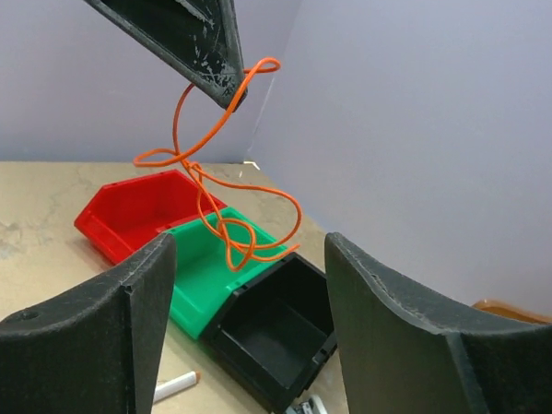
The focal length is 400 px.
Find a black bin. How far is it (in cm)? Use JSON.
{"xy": [269, 336], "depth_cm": 51.9}
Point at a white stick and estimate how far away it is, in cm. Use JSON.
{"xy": [187, 381], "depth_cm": 41.9}
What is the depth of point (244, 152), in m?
1.021
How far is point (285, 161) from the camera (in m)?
0.917
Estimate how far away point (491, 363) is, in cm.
4.9
